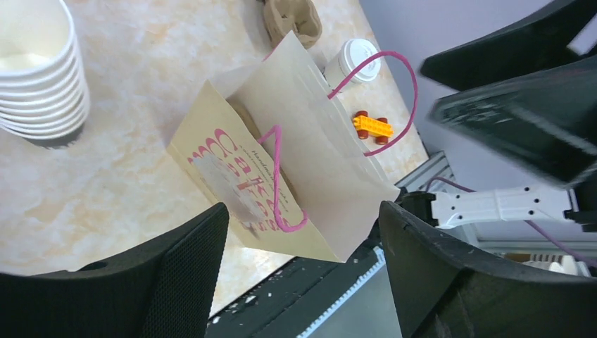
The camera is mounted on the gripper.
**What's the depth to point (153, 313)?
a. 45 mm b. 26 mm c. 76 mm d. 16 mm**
c.

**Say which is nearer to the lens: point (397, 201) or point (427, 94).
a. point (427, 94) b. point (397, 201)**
b.

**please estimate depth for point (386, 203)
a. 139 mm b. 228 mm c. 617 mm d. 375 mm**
a.

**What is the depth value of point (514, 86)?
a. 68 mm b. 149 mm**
b.

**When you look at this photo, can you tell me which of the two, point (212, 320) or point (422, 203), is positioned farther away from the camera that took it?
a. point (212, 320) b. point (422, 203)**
b.

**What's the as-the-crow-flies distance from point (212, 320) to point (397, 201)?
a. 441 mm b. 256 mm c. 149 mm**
a.

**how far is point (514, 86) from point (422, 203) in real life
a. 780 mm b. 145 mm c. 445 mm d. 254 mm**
c.

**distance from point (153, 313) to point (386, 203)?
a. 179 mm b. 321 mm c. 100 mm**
c.

